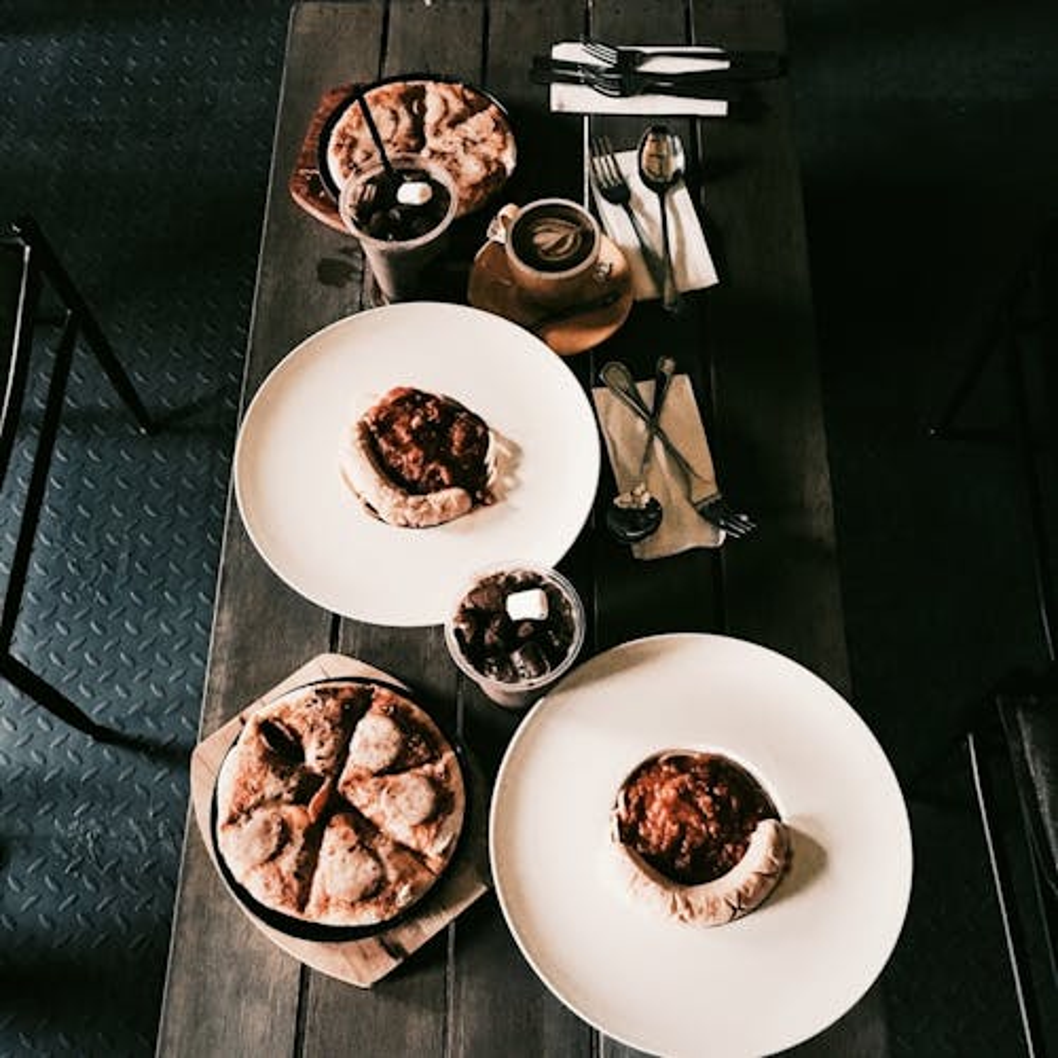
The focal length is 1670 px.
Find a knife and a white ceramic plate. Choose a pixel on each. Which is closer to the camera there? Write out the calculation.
Knife: at (652, 75), depth ~ 153.1 cm
White ceramic plate: at (337, 519), depth ~ 132.8 cm
Comparison: 132.8 < 153.1
Closer: white ceramic plate
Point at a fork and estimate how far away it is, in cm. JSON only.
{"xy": [635, 83], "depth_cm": 153.1}
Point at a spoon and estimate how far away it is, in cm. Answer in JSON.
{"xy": [661, 183], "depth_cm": 148.1}
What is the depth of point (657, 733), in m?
1.269
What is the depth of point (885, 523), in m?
1.956
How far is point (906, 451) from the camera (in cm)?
199.9
